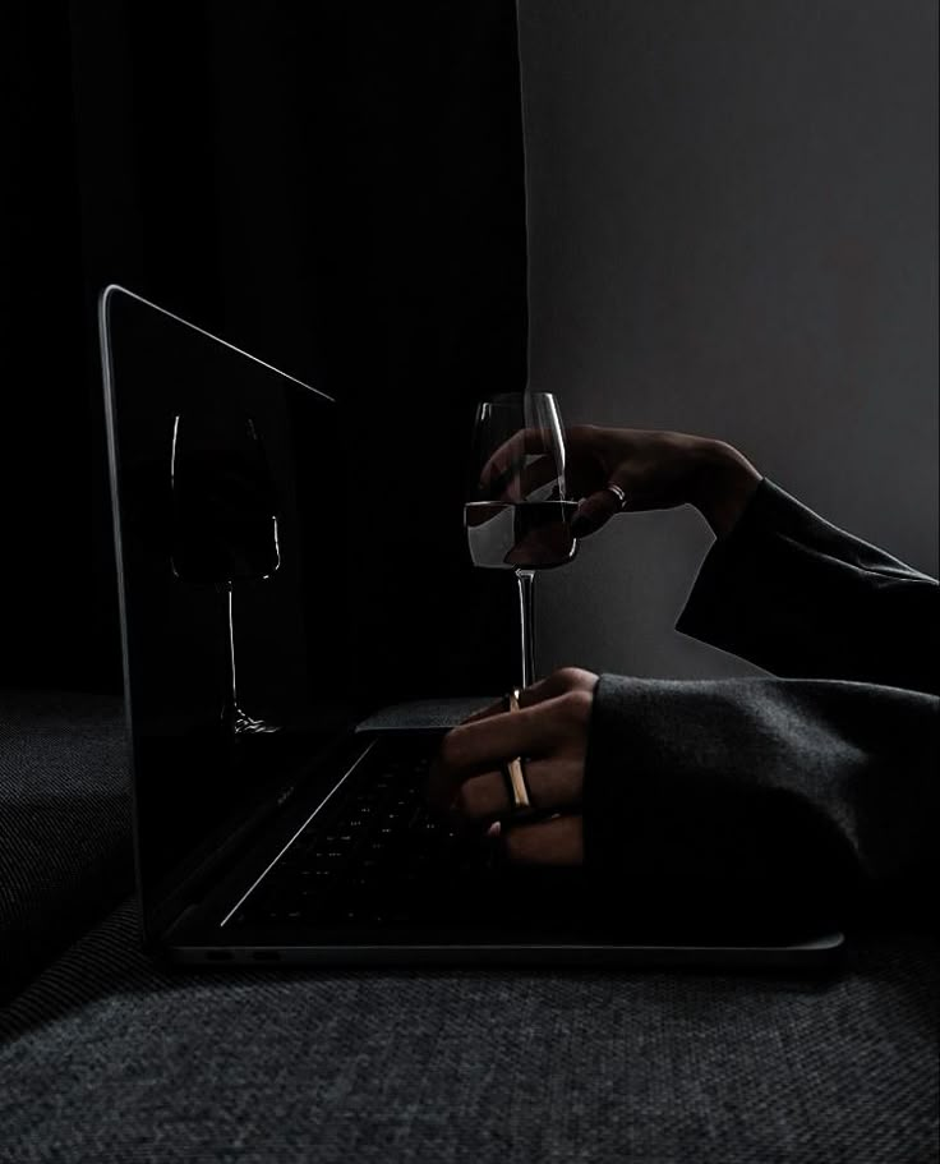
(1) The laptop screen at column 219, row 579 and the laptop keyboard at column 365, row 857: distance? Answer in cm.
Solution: approx. 12.7 cm
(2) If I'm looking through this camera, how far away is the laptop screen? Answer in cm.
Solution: approx. 65.2 cm
